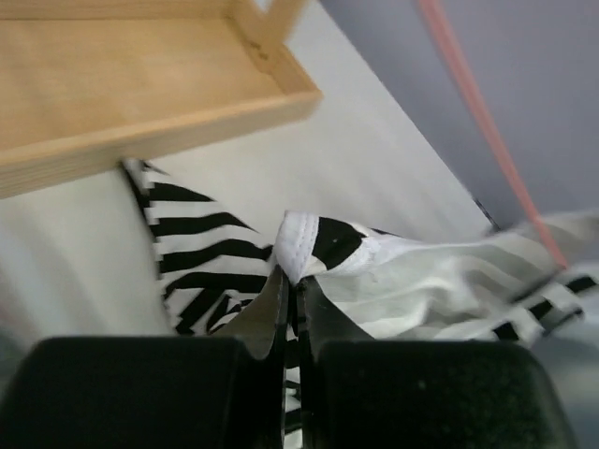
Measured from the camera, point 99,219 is 36.8 cm away.
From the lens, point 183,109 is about 47.4 cm away.
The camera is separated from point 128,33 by 49.0 cm.
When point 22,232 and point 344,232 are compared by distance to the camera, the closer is point 344,232.
